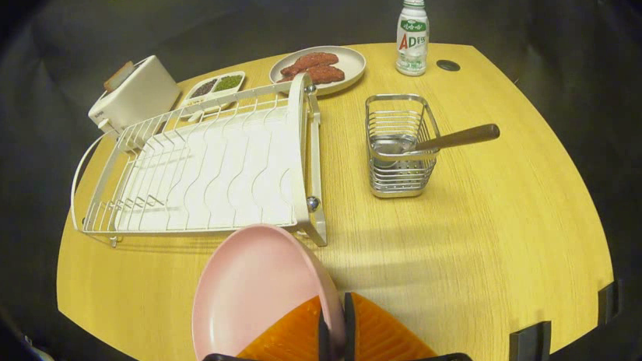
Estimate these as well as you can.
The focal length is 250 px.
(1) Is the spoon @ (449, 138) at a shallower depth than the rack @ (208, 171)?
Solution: yes
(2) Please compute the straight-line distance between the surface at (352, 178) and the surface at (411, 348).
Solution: 264 millimeters
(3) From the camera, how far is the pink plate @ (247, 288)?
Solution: 199 millimeters
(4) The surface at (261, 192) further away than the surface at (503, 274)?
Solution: yes
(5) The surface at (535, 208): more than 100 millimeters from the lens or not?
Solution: yes
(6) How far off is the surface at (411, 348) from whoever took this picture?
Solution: 74 millimeters
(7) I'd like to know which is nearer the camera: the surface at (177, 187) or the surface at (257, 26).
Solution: the surface at (177, 187)
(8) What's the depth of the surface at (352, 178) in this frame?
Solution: 327 millimeters
